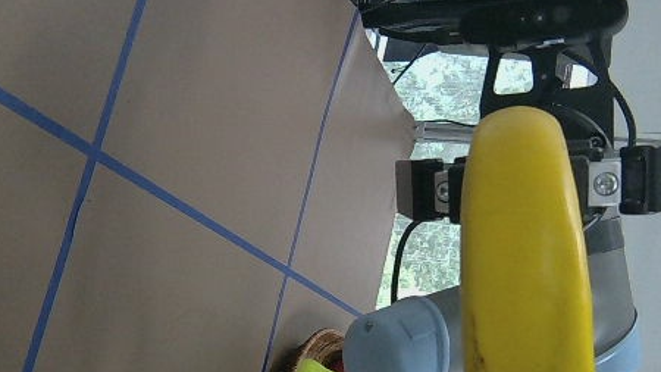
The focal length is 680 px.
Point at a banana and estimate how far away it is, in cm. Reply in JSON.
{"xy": [523, 263], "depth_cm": 21.5}
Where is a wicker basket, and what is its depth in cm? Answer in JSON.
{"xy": [325, 347], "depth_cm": 102.1}
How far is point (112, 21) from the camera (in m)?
0.563
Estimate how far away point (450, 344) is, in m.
0.429
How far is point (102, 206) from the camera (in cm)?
58.4
